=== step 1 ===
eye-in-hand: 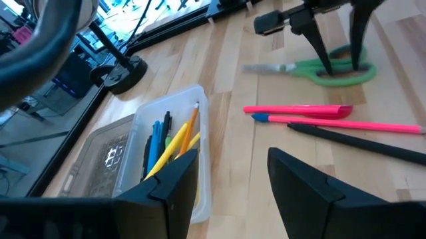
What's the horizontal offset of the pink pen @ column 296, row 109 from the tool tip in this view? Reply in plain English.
Best guess: 3.6 inches right.
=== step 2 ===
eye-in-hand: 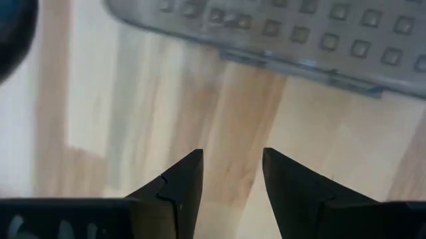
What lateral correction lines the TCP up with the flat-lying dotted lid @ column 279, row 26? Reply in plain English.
It comes to 1.3 inches right.
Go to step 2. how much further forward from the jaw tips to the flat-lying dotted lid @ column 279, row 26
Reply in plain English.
About 2.3 inches along the axis.
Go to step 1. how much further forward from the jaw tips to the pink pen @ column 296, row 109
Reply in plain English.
Roughly 6.5 inches ahead of the tips.
